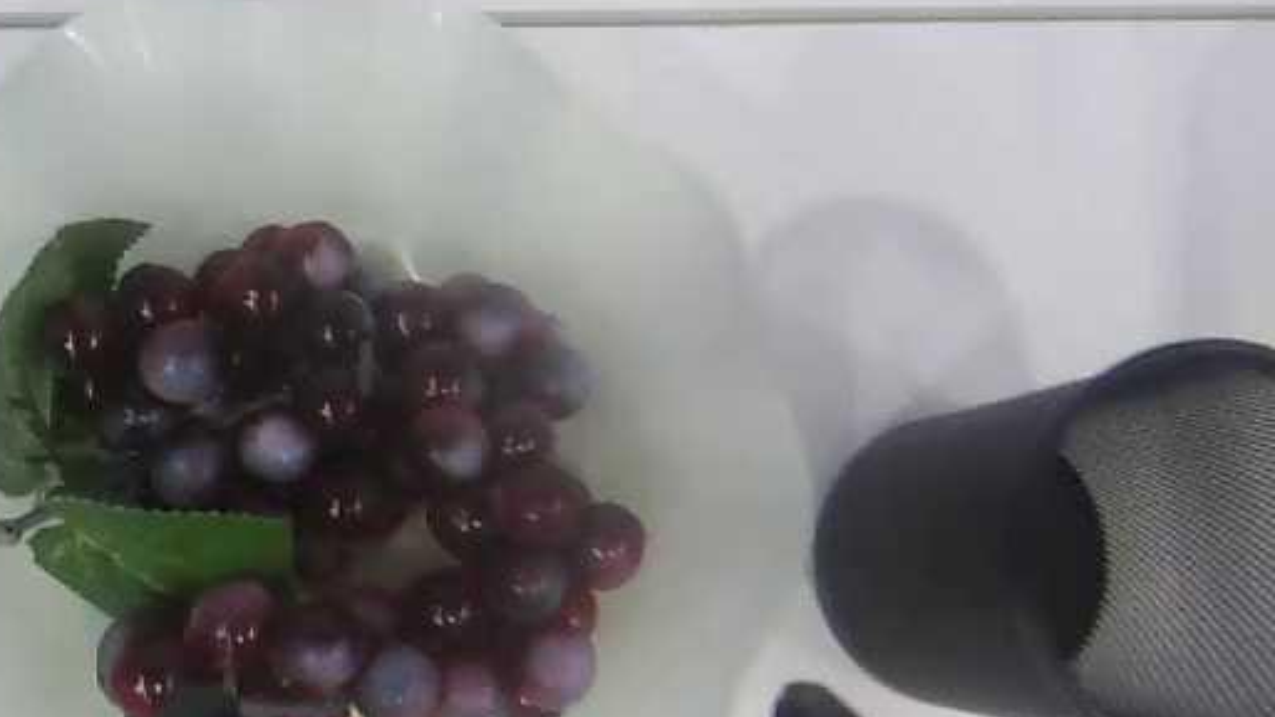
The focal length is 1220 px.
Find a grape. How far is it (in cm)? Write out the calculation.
Position in the image: (179, 365)
Endpoints: (137, 363), (219, 363)
Size in the image = 219 - 137 = 82 px
Physical size ≈ 1.7 cm
Depth = focal length × physical size / size in the image = 1220 × 1.7 / 82 = 25.3 cm
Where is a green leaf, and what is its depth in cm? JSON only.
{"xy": [120, 556], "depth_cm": 25.0}
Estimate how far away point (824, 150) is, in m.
0.34
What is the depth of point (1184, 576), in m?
0.29
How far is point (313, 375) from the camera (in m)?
0.27
